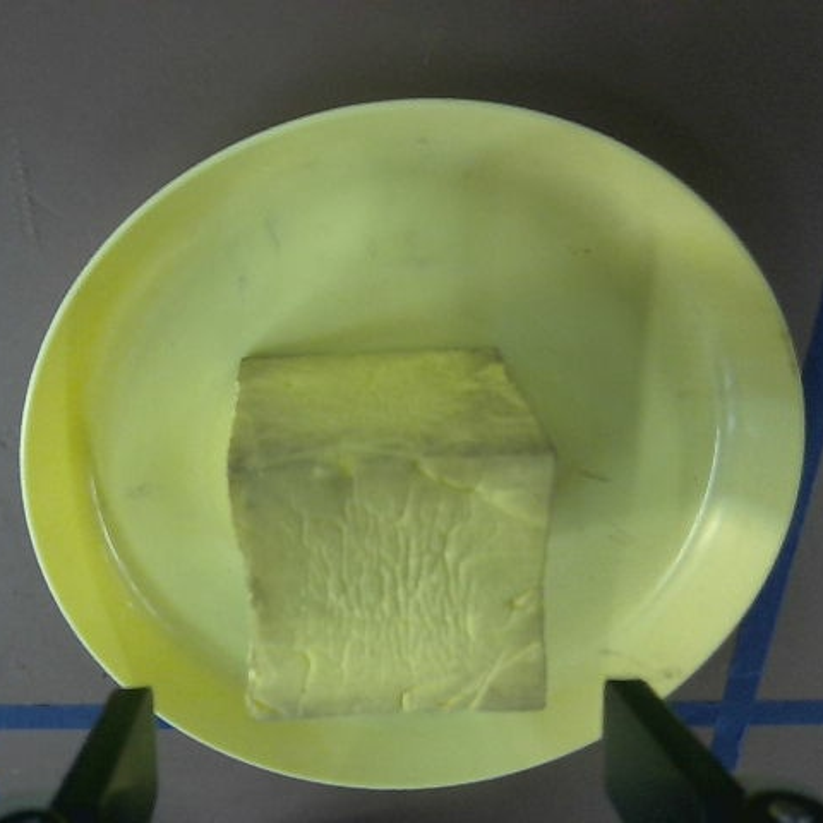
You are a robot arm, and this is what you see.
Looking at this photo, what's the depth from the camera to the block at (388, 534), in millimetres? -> About 147mm from the camera.
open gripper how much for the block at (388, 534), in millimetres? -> Looks like 57mm.
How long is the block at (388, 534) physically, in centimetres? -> That's around 8.1cm.
